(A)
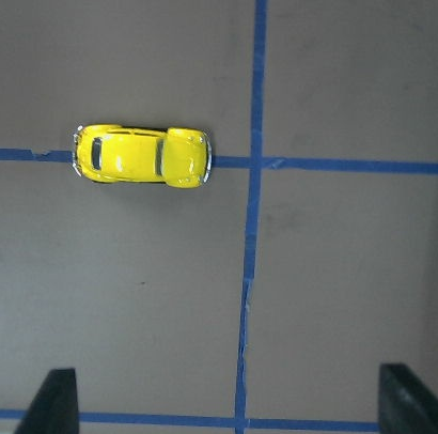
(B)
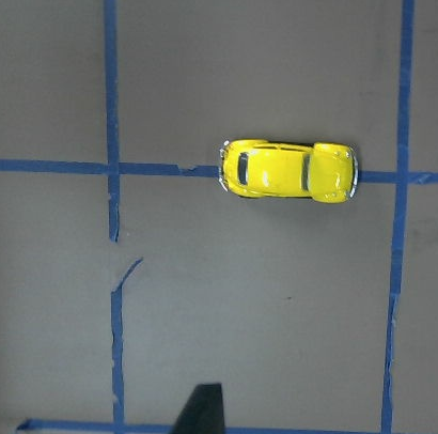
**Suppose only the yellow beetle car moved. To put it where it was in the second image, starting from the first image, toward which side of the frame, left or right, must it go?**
right

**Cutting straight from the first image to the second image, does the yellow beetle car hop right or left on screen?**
right

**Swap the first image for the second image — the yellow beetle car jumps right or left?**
right

